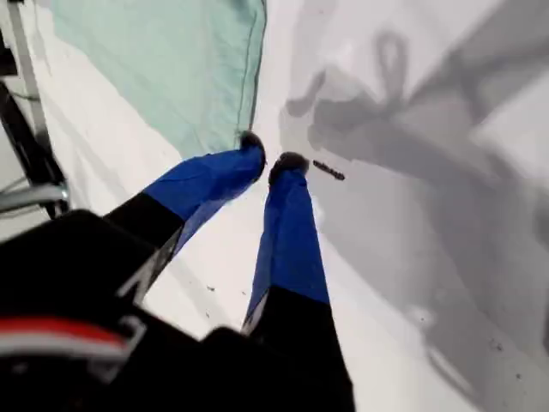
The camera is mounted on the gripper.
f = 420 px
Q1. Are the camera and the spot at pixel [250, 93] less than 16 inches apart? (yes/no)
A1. yes

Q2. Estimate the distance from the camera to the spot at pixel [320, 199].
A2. ~7.1 inches

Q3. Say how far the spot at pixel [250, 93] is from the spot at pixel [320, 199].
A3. ~2.2 inches

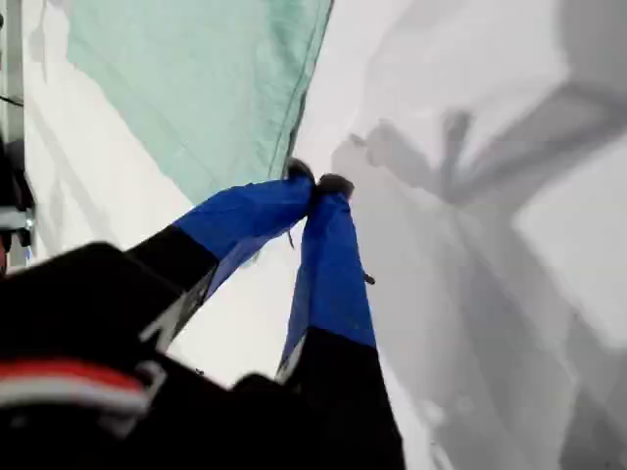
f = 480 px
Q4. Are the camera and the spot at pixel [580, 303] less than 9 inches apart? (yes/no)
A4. yes

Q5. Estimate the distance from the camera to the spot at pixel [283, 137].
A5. ~8.1 inches

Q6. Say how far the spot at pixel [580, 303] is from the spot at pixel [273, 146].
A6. ~5.2 inches

